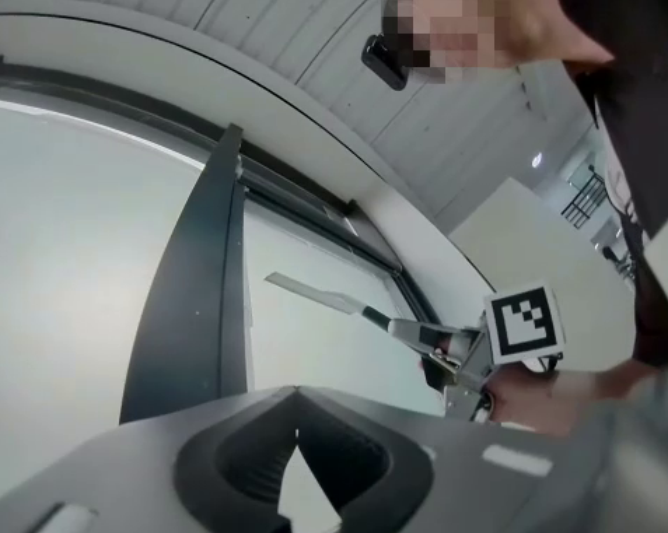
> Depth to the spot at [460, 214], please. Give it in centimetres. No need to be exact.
Roughly 215 centimetres.
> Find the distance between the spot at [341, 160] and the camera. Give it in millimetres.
Around 1299 millimetres.
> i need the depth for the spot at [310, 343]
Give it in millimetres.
Maybe 413 millimetres.
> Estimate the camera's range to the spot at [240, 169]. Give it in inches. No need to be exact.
20 inches, roughly.
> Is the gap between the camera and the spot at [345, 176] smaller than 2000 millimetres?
yes
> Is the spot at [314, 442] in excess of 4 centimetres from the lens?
yes
